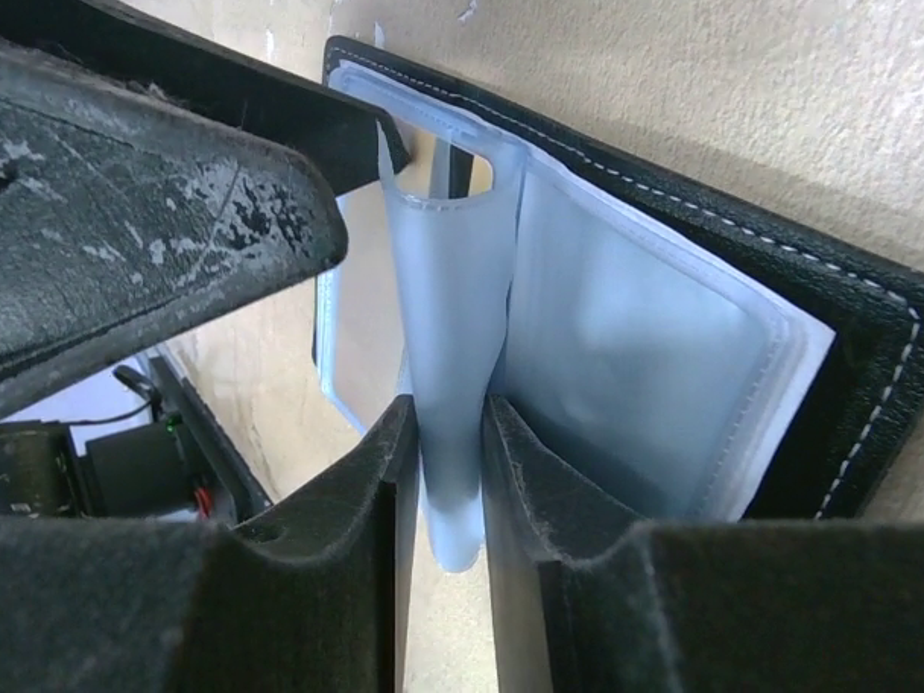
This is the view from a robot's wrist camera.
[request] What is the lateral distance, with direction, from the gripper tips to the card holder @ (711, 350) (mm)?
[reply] It's 36 mm right.
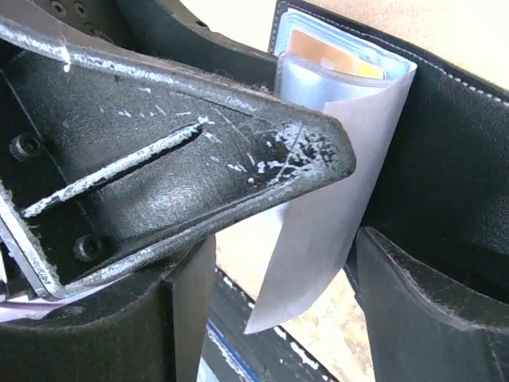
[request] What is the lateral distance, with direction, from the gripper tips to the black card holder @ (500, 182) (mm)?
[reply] It's 65 mm right.
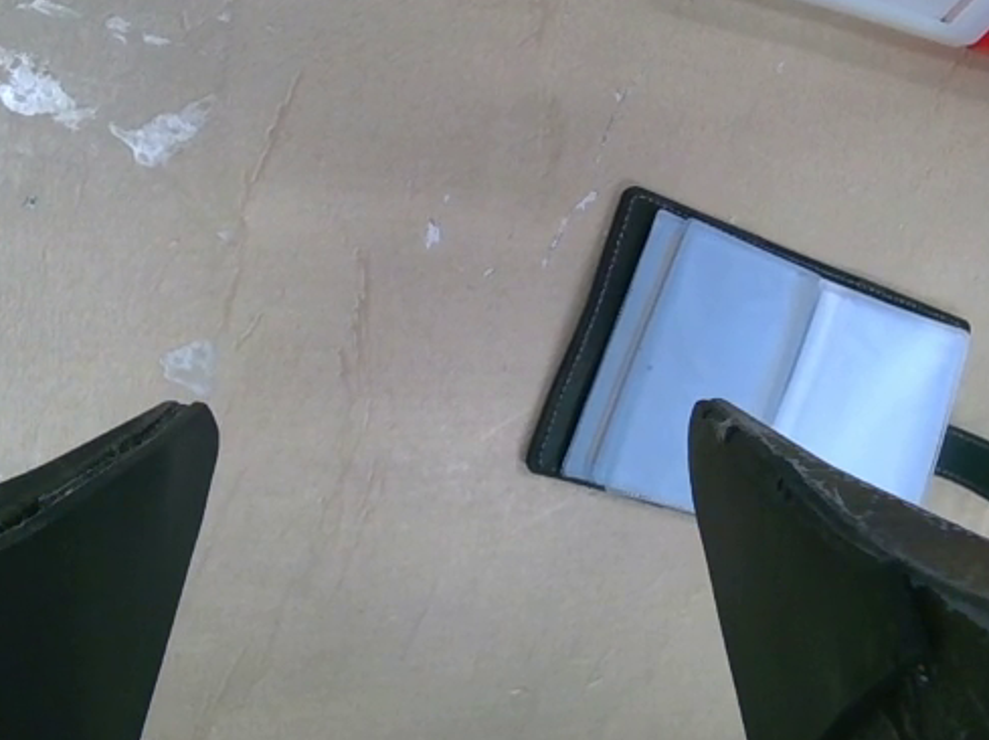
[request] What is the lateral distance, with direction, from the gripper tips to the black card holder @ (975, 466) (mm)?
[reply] It's 201 mm right.
